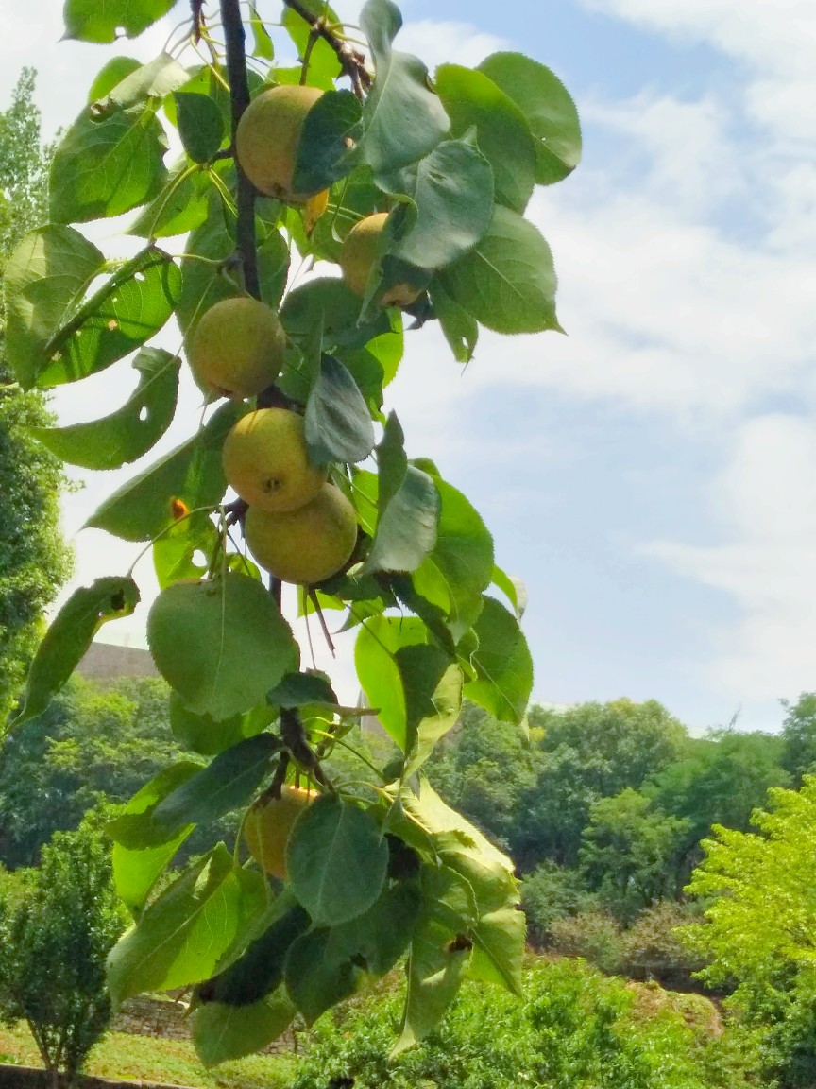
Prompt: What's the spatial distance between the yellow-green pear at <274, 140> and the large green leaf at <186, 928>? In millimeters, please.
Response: Approximately 406 mm.

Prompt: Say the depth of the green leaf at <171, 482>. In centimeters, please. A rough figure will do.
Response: Approximately 93 cm.

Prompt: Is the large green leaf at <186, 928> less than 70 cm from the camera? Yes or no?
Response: No.

